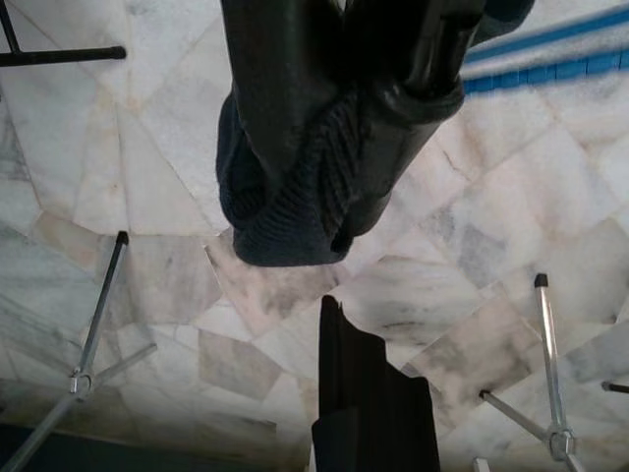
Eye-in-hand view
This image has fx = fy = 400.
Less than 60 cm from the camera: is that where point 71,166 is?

No.

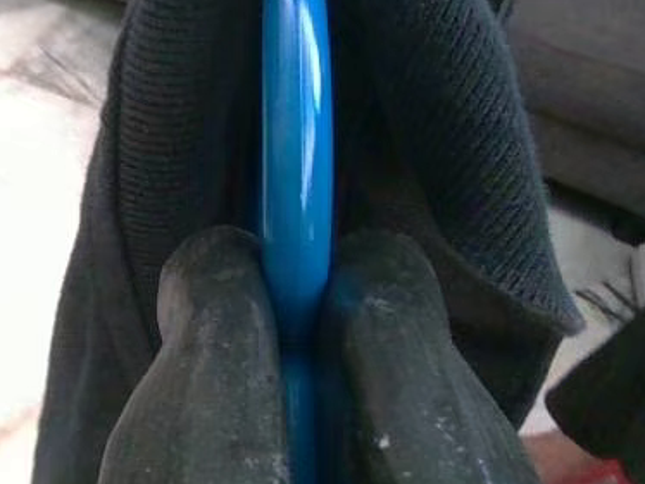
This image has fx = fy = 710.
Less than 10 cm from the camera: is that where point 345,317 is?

Yes.

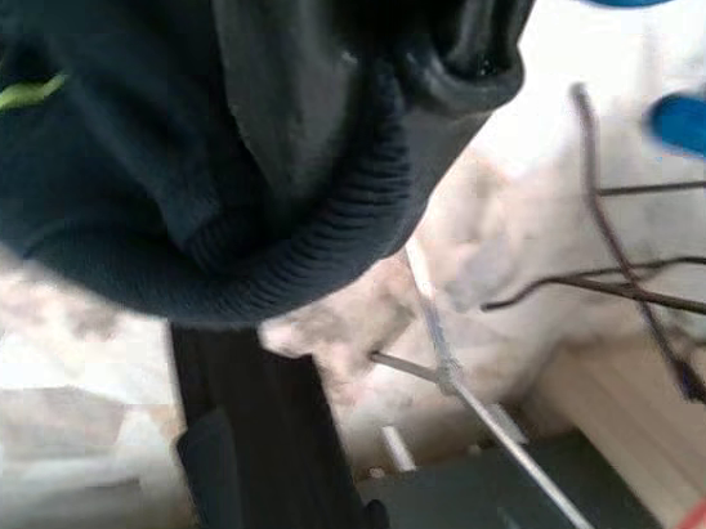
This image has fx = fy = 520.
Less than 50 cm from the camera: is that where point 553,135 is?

No.

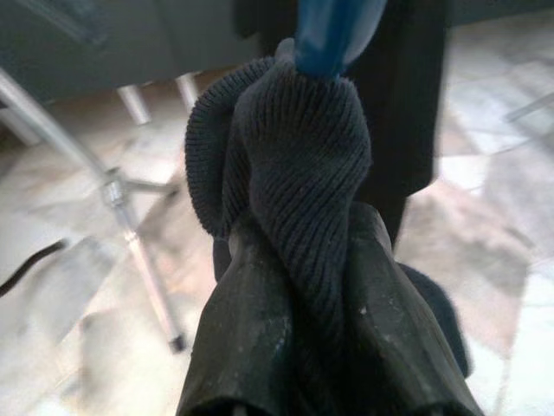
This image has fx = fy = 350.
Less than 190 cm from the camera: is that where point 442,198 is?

Yes.

